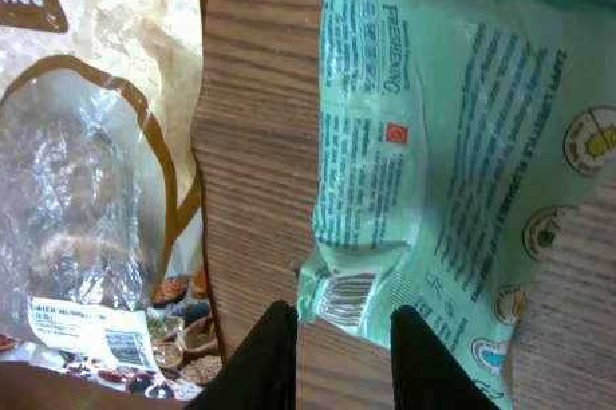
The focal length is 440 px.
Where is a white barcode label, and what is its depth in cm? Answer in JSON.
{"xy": [101, 331], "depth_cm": 17.5}
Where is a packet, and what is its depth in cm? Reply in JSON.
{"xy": [66, 14], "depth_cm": 13.9}
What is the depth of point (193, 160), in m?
0.163
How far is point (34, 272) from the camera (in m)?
0.172
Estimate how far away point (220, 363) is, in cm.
19.8
